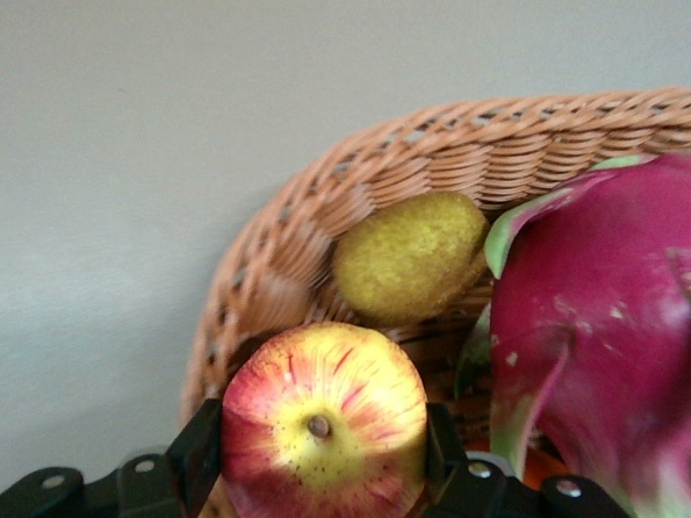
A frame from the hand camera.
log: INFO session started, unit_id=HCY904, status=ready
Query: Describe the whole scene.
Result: A woven wicker basket holding several fruits sits against a plain grey background. A red and yellow apple is at the front between two black gripper fingers, with a yellow-green oval fruit behind it and a big pink dragon fruit on the right. Something orange-red is partly hidden beneath the dragon fruit.
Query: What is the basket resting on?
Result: It is resting on a plain, light grey surface.
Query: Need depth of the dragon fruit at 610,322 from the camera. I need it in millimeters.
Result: It's 141 mm away.
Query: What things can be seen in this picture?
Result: An apple, a dragon fruit, a yellow-green oval fruit, part of something orange-red, a wicker basket and black gripper fingers are in view.
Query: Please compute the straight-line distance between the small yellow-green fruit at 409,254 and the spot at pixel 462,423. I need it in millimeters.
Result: approx 107 mm
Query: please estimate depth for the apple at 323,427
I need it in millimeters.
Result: The depth is 130 mm.
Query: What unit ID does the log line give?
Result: The unit ID is HCY904.
